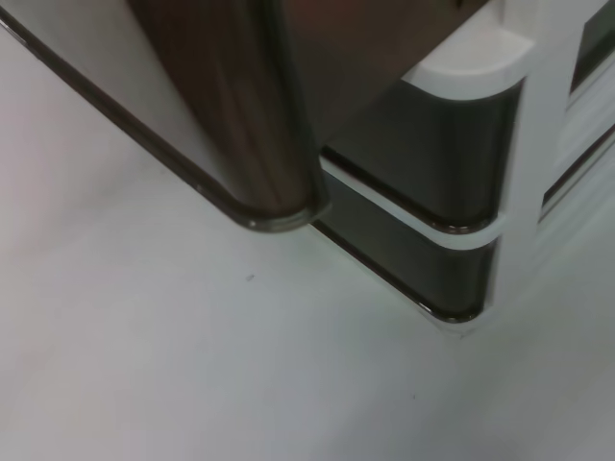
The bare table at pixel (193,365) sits 35.7 centimeters from the camera.
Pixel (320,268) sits 36.7 centimeters from the camera.
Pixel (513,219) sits 25.3 centimeters from the camera.
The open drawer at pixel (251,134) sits 13.4 centimeters from the camera.
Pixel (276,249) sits 37.7 centimeters from the camera.
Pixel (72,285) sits 38.9 centimeters from the camera.
